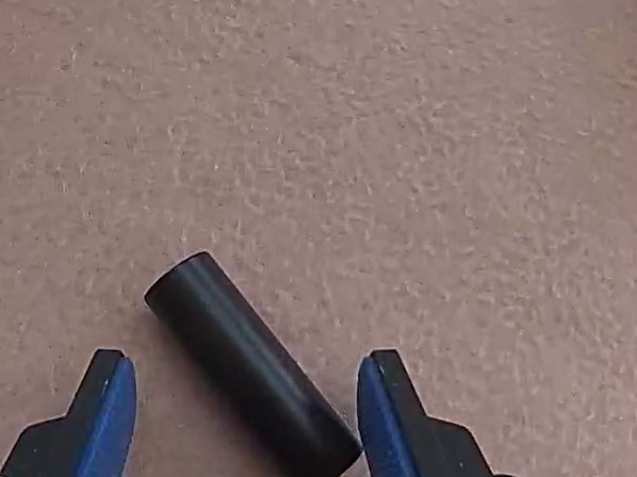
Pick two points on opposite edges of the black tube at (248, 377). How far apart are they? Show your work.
True size ≈ 1.5 cm
Edges: (225, 396), (285, 348)
Size in the image = √((285 − 225)² + (396 − 348)²) = 77 px
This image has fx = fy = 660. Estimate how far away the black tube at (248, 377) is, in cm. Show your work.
Depth = focal length × true size / size in the image = 660 × 1.5 / 77 = 12.9 cm
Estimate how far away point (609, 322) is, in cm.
13.9
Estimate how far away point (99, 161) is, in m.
0.15
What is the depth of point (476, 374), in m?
0.14
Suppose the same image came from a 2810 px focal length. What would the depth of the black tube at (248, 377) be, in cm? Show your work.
Depth = focal length × true size / size in the image = 2810 × 1.5 / 77 = 54.7 cm
